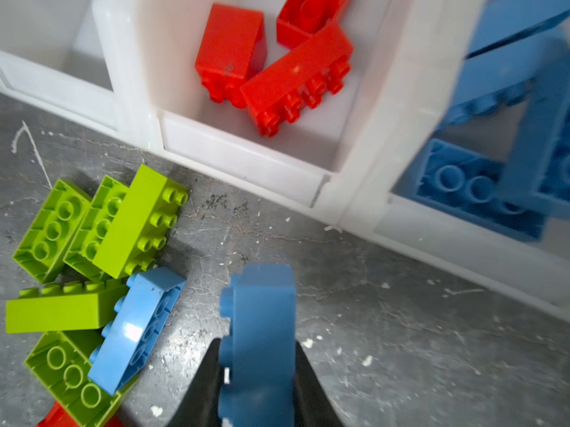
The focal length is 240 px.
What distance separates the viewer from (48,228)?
152mm

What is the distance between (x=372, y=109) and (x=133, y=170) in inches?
6.40

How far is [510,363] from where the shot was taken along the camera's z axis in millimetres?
157

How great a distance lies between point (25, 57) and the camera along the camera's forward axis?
144 millimetres

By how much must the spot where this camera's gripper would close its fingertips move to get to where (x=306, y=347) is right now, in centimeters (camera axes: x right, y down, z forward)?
(2.5, 3.1, 6.4)

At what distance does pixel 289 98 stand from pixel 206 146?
5.4 centimetres

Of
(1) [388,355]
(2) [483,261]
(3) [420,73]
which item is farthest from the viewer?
(1) [388,355]

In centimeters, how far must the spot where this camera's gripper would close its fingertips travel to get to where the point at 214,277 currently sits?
7.6

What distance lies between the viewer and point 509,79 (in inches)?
5.18

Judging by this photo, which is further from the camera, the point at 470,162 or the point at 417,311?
the point at 417,311

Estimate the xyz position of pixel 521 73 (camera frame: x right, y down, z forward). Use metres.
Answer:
(0.114, -0.064, 0.132)

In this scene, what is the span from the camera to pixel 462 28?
86mm

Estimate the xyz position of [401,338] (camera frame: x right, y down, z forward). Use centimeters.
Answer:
(7.1, 7.3, 15.8)

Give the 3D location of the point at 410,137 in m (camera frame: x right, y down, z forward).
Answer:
(0.044, -0.025, 0.091)

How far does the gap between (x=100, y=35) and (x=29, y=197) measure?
0.497 feet

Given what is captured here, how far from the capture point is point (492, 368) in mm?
156

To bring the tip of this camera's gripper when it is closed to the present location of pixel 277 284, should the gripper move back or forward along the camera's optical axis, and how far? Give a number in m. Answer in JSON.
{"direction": "back", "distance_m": 0.018}

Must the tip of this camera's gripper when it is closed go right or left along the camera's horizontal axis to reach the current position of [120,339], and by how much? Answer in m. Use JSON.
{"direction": "left", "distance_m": 0.082}

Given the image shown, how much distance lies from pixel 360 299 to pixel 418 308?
0.04 metres

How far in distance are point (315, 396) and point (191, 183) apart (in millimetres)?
141

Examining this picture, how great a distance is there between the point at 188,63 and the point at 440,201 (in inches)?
6.17

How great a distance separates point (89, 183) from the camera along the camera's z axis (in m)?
0.17

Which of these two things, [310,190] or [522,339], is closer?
[310,190]

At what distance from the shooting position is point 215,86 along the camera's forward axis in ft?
0.47

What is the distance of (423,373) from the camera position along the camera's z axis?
0.16 meters

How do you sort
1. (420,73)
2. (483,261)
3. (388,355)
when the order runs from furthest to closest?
(388,355) → (483,261) → (420,73)

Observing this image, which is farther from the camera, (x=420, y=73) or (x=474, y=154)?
(x=474, y=154)
